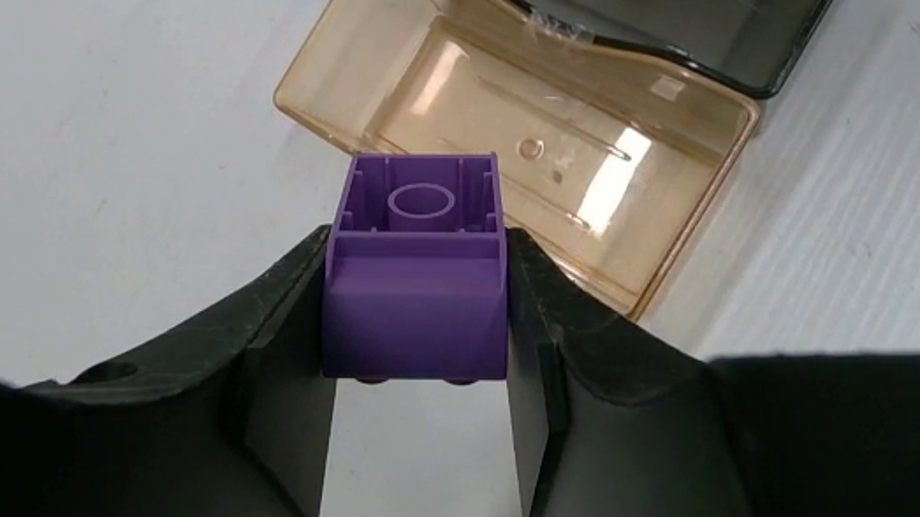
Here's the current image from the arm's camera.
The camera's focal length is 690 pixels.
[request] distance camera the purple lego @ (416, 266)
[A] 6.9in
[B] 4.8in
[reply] B
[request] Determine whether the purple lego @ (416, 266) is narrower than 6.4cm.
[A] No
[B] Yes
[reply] B
